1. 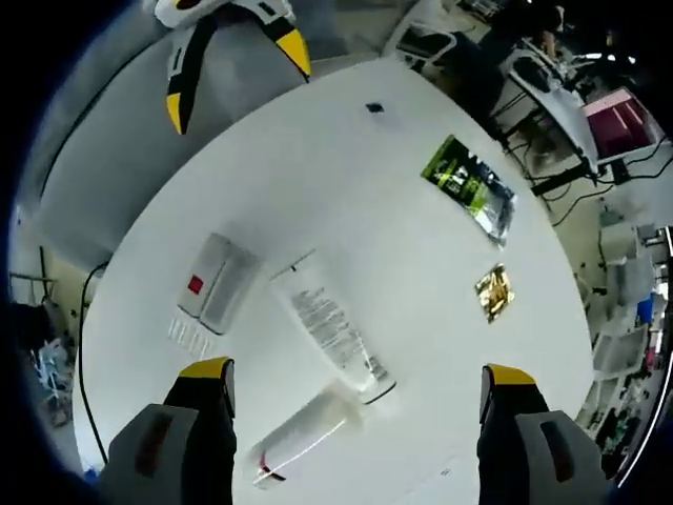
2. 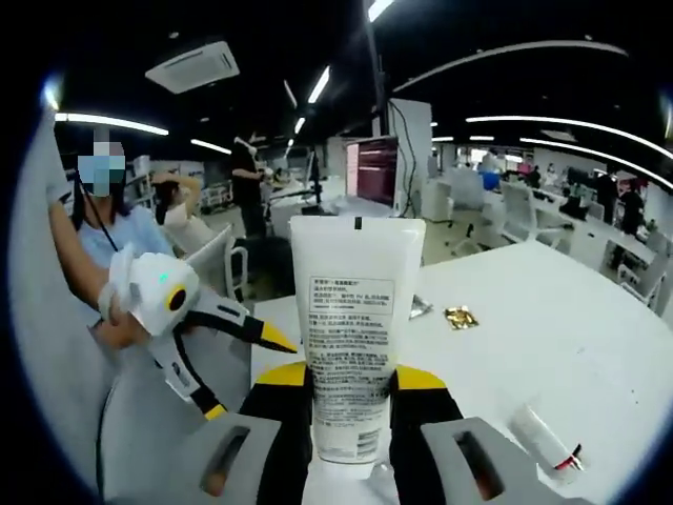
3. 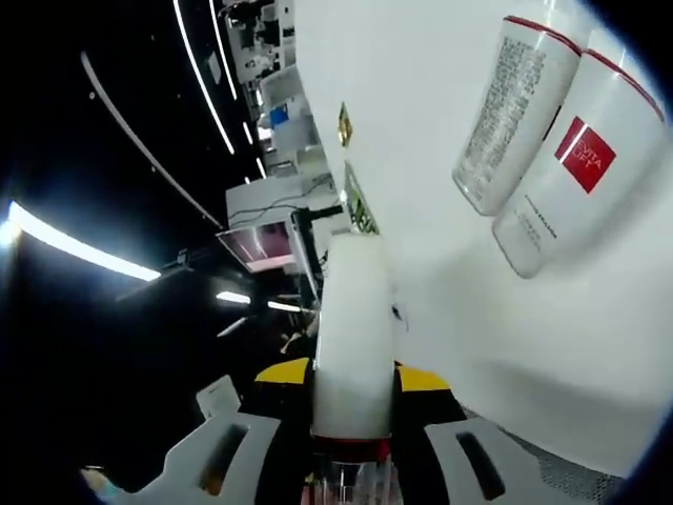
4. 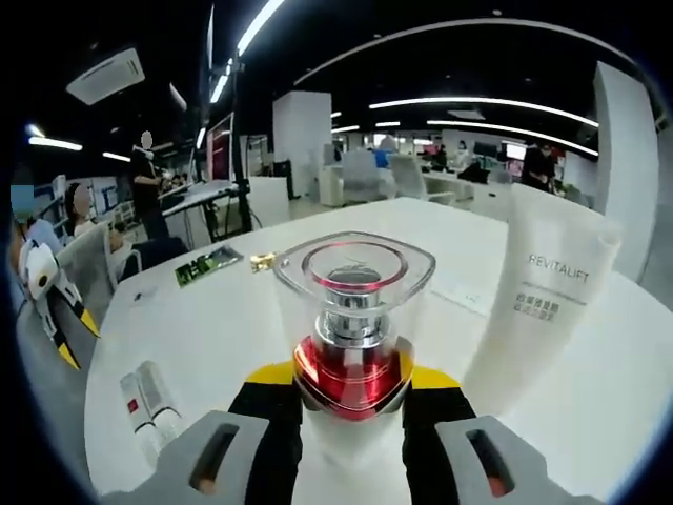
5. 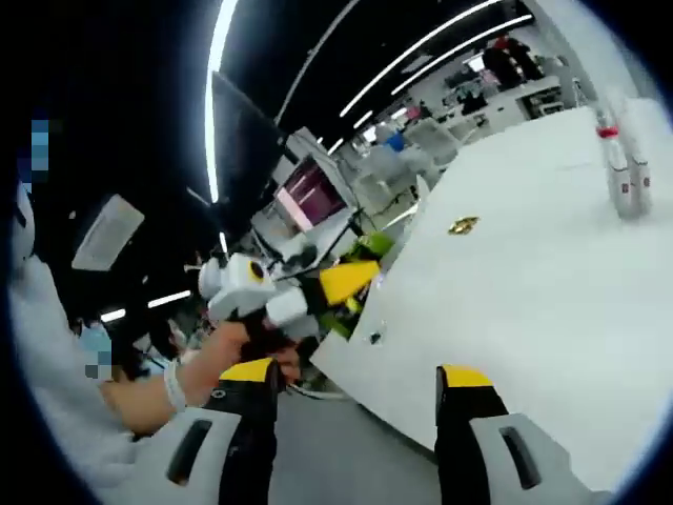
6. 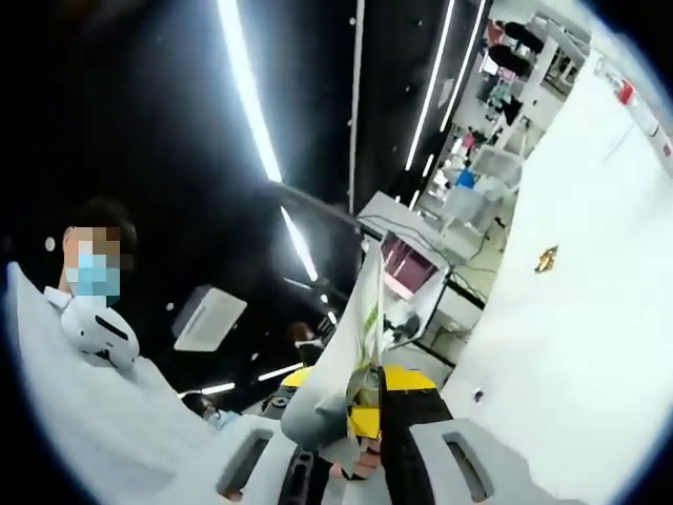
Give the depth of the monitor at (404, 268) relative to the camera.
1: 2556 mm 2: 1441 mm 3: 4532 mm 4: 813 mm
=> 4
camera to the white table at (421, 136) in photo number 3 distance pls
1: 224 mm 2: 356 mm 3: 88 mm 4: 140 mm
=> 4
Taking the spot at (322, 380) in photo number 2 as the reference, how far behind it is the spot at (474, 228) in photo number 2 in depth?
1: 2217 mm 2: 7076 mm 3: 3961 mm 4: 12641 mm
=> 1
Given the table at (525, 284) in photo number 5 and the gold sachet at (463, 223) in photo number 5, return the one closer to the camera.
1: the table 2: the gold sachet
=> 1
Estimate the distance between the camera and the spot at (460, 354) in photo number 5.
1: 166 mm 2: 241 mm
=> 2
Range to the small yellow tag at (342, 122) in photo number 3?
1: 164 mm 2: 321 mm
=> 2
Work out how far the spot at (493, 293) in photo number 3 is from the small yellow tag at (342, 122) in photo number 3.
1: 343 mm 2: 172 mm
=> 1
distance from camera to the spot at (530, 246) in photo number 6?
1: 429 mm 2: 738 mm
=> 1
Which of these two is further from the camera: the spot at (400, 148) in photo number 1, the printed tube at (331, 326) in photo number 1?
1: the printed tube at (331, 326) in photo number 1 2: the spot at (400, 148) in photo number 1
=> 2
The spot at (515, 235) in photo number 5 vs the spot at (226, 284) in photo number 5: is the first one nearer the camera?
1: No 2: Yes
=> 1
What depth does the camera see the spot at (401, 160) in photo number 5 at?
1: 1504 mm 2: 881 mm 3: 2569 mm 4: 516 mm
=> 3
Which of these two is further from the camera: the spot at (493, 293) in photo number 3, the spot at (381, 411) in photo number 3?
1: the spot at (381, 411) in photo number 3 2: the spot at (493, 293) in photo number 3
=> 2
